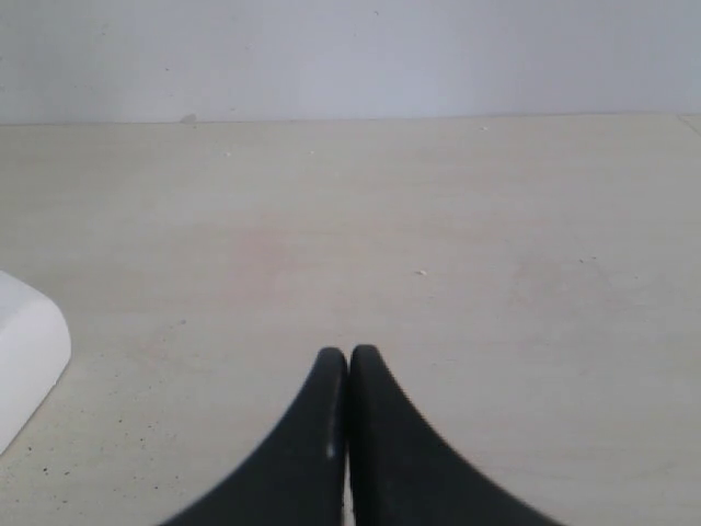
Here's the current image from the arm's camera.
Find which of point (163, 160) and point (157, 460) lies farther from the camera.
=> The more distant is point (163, 160).
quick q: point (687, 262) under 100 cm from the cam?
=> Yep.
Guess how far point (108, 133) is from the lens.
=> I'd say 67.0 cm.
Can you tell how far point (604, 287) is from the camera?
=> It's about 41.1 cm away.
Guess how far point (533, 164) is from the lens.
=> Somewhere near 57.3 cm.
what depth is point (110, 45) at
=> It's roughly 63.3 cm from the lens.
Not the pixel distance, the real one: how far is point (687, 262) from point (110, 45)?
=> It's about 63.1 cm.
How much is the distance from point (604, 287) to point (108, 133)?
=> ~57.7 cm
